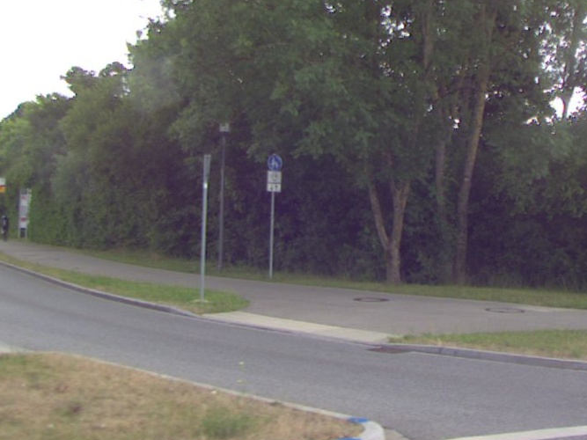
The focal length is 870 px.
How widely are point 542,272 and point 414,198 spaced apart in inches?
156

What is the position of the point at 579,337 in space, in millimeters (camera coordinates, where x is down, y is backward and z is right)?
(1654, -12628, 4213)

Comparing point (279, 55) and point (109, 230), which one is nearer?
point (279, 55)

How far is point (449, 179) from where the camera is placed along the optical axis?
2622 cm

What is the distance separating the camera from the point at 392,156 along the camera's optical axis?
2172cm

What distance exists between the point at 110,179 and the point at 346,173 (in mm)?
13736

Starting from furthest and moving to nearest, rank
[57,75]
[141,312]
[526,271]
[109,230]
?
[57,75] → [109,230] → [526,271] → [141,312]

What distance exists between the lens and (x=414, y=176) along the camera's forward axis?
2440 cm

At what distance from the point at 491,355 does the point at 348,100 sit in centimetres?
962

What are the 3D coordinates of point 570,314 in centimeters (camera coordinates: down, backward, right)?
(167, -1586, 512)

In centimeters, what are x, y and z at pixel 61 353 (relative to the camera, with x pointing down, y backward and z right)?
(127, -875, -229)

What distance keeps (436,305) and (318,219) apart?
8.97 metres

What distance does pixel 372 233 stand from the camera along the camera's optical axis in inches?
938

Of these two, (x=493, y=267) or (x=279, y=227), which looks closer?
(x=493, y=267)

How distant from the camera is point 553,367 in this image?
1018 centimetres

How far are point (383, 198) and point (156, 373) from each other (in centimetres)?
1669

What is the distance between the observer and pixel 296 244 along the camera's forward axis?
1041 inches

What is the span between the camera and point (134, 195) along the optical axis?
3351 centimetres

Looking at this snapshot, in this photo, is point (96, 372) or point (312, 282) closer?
point (96, 372)

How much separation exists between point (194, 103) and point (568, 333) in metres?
13.6

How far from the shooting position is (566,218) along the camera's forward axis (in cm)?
2240

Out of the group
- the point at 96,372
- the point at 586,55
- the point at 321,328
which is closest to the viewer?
the point at 96,372

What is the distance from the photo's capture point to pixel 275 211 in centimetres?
2666
